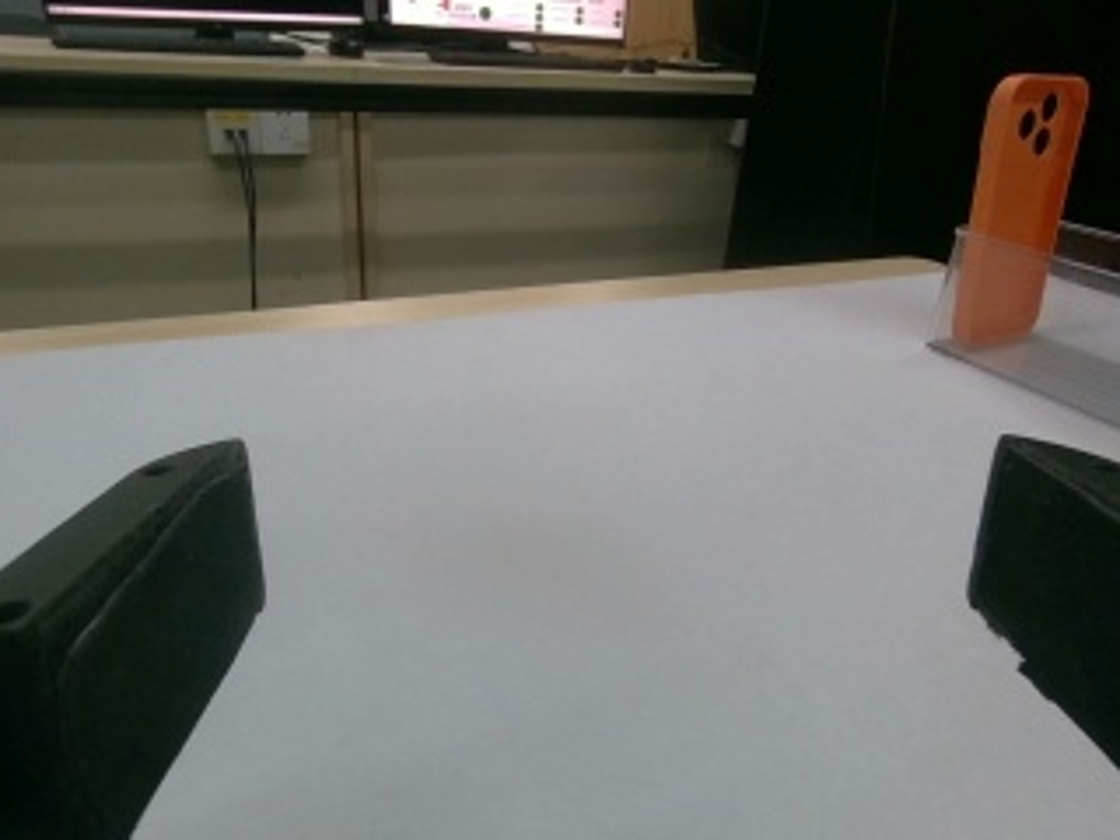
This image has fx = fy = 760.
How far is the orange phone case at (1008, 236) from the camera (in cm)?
41.2
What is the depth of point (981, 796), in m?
0.19
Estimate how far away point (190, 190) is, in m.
1.34
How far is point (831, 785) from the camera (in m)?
0.19
